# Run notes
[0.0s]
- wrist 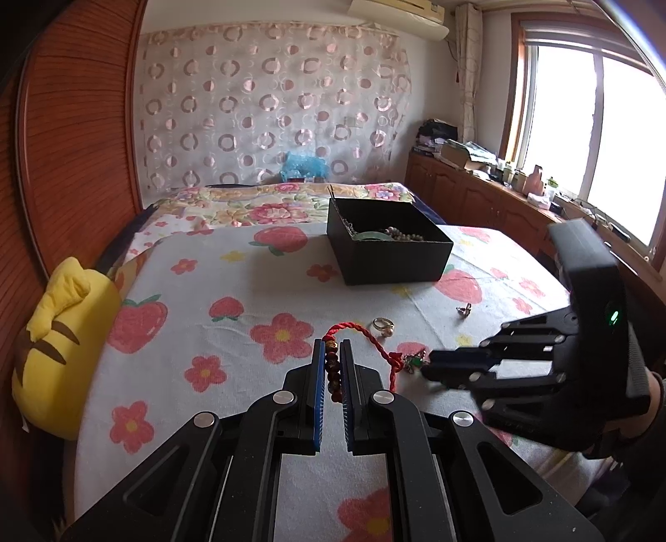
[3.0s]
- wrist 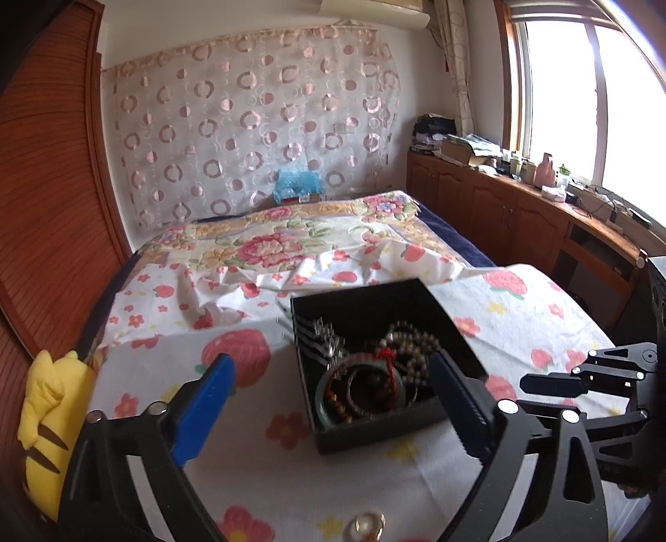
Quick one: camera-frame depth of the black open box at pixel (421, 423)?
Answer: 16.5 centimetres
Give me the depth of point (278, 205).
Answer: 180.5 centimetres
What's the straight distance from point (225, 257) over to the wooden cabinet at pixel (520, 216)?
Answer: 150.3 centimetres
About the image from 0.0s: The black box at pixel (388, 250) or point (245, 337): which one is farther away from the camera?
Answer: The black box at pixel (388, 250)
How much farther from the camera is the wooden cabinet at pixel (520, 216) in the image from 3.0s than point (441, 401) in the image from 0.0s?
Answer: 92.7 centimetres
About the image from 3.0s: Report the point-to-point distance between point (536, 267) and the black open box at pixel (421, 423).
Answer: 139.4 centimetres
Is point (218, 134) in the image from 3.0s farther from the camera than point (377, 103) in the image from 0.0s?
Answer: No
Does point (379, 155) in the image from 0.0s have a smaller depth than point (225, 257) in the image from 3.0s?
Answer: No
